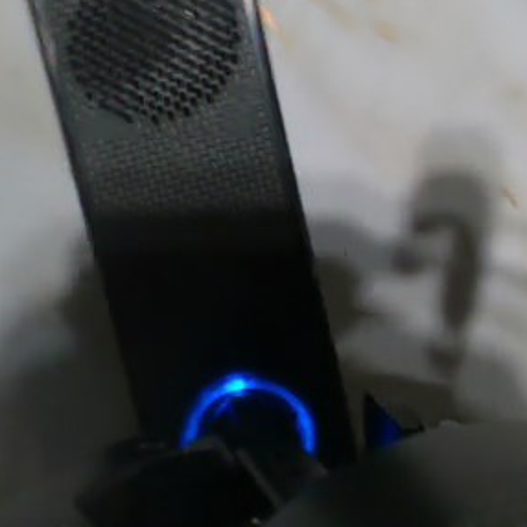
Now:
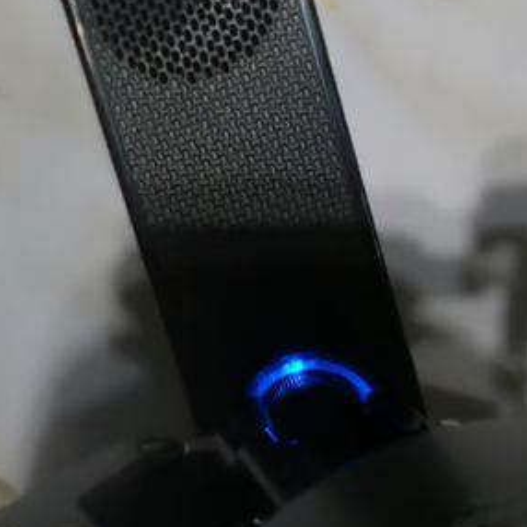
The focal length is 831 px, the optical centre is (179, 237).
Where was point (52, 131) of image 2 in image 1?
[14, 139]
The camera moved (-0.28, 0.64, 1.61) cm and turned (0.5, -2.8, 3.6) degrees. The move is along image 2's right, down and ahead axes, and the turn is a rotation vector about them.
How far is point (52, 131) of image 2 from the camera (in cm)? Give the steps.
Same point in image 1: (14, 139)
Lens distortion: small
Without the rotation = (14, 139) rotated by (-0.5, 2.8, -3.6) degrees = (50, 156)
Disparity in y = 156 - 131 = 25 px
Pixels from centre = 156 - 237 = -81 px
Depth = (focal length * move down - pixels from centre * move ahead) / disparity = (831 * 0.64 - (-81) * 1.61) / 25 = (531.84 - (-130.41)) / 25 = 662.25 / 25 = 26.5 cm
